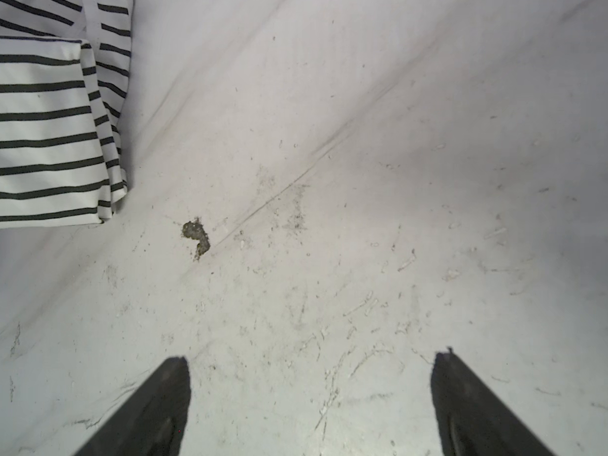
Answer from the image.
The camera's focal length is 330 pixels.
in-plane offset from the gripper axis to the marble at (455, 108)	Right: 0.064 meters, then up: 0.052 meters
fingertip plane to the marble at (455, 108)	0.083 meters
